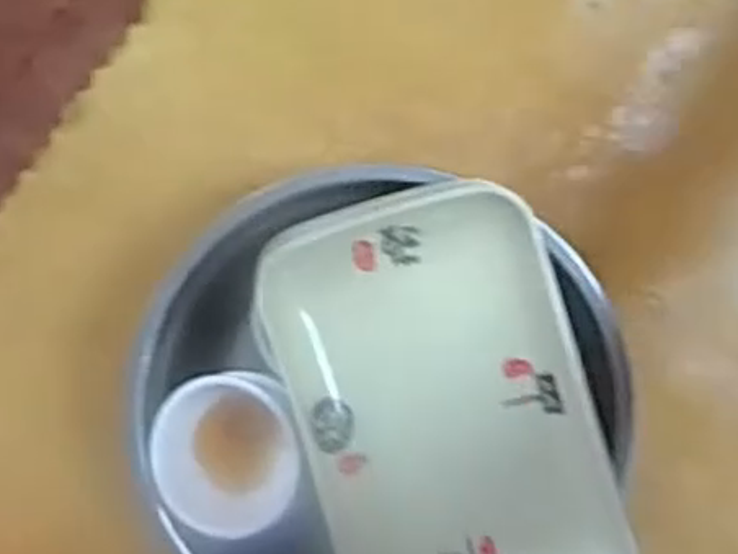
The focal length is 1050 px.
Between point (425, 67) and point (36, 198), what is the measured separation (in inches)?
8.48

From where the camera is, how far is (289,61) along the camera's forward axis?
550 millimetres

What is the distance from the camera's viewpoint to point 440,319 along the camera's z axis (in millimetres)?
477

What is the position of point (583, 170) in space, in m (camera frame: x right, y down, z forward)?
(0.105, -0.054, 0.563)

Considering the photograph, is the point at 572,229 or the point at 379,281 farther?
the point at 572,229

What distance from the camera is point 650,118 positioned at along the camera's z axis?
0.568m

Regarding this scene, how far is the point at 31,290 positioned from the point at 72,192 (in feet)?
0.188

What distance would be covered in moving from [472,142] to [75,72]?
0.209 meters

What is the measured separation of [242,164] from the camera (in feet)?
1.805

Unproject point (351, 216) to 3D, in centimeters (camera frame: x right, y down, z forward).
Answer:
(-0.9, -2.7, 46.5)

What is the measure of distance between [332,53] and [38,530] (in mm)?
298

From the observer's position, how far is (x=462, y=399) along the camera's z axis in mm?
483

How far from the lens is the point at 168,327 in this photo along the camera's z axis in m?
0.495

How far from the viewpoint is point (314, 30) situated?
55.1 cm

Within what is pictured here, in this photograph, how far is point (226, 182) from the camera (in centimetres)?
55.1

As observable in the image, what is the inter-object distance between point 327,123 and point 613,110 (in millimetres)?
143

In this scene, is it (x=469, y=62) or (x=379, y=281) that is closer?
(x=379, y=281)

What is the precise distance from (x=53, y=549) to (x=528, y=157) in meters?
0.324

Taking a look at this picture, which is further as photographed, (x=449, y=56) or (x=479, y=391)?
(x=449, y=56)

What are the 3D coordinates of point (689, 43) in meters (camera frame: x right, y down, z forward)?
(0.158, -0.119, 0.573)

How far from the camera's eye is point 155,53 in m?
0.540
